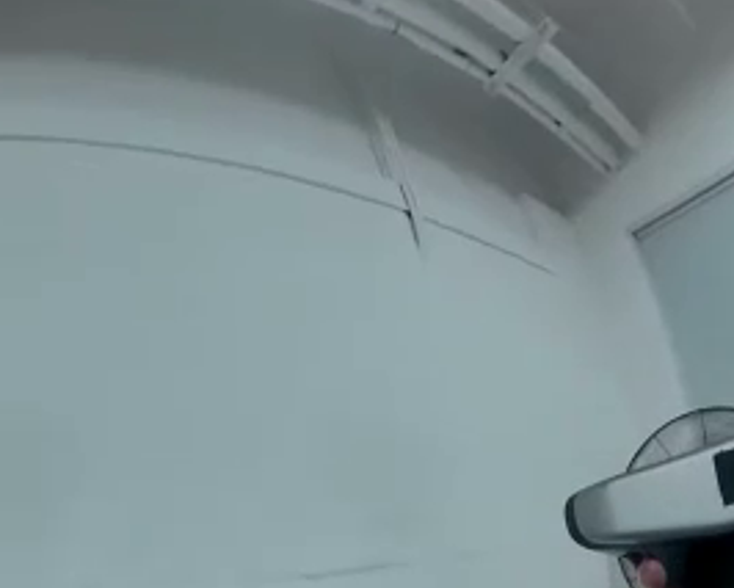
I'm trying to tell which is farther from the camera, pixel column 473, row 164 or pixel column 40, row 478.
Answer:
pixel column 473, row 164
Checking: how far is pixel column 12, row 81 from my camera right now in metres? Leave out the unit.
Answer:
1.00
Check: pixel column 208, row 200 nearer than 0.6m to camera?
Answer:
nope
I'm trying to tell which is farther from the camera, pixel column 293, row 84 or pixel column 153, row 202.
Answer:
pixel column 293, row 84
